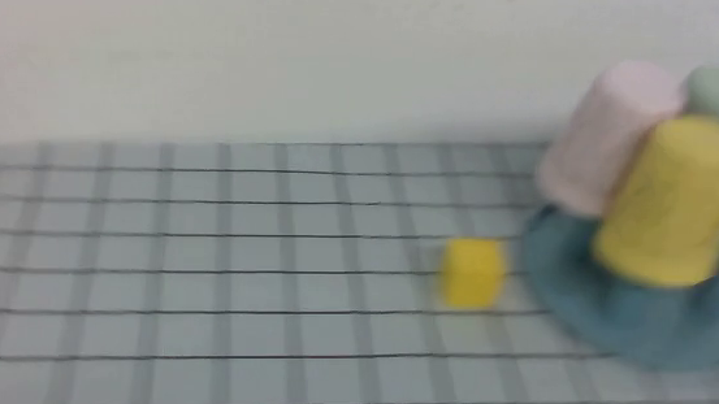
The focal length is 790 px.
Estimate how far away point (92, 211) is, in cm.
66.6
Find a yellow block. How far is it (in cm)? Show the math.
Location: (473, 261)
Endpoints: (473, 239), (473, 307)
Size in pixels = 307 - 239 = 68 px
Physical size ~ 5.4 cm
Distance = focal length * physical size / size in pixels = 790 * 5.4 / 68 = 62.7 cm
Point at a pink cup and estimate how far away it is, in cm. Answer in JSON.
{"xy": [636, 94], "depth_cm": 56.8}
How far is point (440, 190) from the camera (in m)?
0.743
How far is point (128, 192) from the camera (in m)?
0.689
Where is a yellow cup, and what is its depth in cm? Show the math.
Location: (659, 237)
Endpoints: (658, 125), (658, 286)
Size in pixels = 286 - 125 = 161 px
Physical size ~ 11.0 cm
Distance = focal length * physical size / size in pixels = 790 * 11.0 / 161 = 54.0 cm
